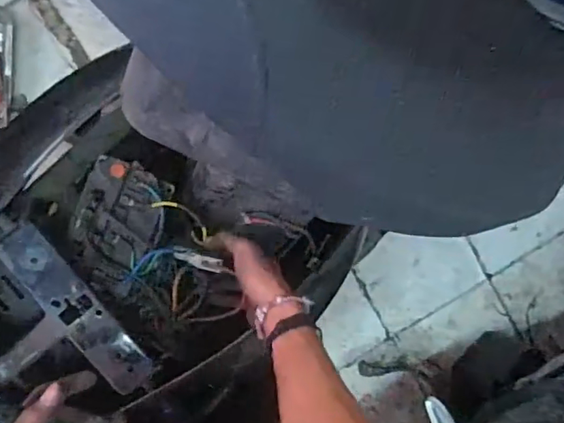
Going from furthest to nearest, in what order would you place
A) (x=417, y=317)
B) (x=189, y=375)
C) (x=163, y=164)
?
(x=417, y=317), (x=163, y=164), (x=189, y=375)

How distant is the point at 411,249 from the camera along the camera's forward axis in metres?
1.497

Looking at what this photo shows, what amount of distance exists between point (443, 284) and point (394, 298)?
0.134 meters

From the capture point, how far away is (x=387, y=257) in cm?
147.4

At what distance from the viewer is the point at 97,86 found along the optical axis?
690mm

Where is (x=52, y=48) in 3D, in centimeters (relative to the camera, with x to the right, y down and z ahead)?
(-56.8, -38.8, 136.2)

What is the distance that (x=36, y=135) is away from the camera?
2.024 ft

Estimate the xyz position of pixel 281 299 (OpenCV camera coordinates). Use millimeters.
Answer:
(-2, 94, 561)

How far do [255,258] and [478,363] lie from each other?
110.7 centimetres

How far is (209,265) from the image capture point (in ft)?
2.212

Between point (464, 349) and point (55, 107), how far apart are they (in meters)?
1.233

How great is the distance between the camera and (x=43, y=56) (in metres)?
1.364

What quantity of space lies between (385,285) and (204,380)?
939 mm

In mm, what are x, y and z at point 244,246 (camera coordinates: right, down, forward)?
(-43, 41, 589)

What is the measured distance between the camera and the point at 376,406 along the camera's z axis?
1.444 meters

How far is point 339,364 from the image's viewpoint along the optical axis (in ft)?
4.732

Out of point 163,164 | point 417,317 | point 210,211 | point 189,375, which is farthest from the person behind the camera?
point 417,317

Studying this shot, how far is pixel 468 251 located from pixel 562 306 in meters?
0.314

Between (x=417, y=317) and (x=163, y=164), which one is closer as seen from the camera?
(x=163, y=164)

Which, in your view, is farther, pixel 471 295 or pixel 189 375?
pixel 471 295

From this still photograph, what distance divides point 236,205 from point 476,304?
3.414ft

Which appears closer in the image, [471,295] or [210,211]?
[210,211]

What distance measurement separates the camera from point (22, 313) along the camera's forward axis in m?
0.672
